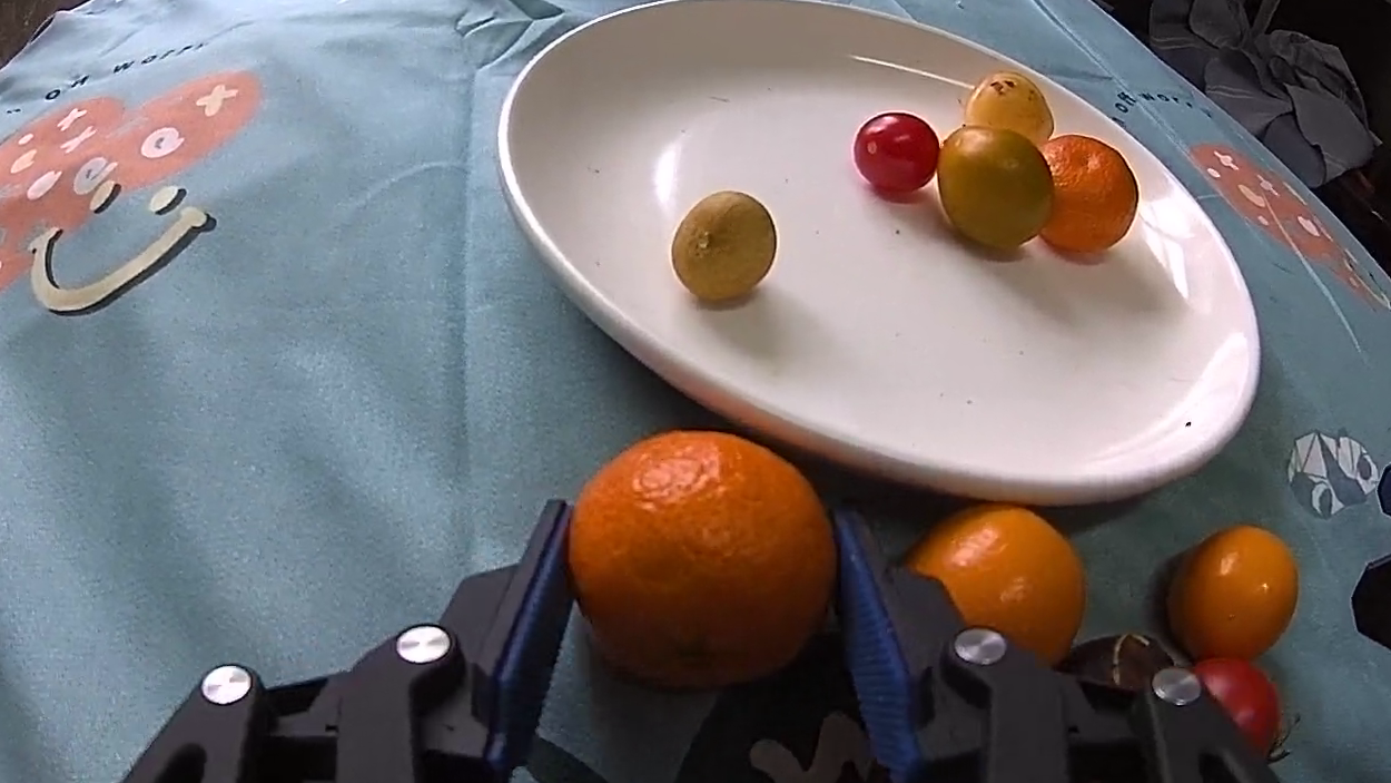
If a scanner read this picture from top to bottom, which of the large orange seen at (x=702, y=557) or the mandarin seen at (x=1092, y=195) would get scanned last? the large orange
Which of the mandarin seen at (x=1092, y=195) or the large orange seen at (x=702, y=557) would a ball rolled straight from the camera at constant speed hit first, if aimed at each in turn? the large orange
From the viewpoint of someone looking back toward the camera, is the mandarin seen at (x=1092, y=195) right of the large orange seen at (x=702, y=557)? no
If the two were slid sideways, each keeping its distance from the camera, until they overlapped in the picture, which of the mandarin seen at (x=1092, y=195) or the large orange seen at (x=702, y=557) would be on top? the large orange
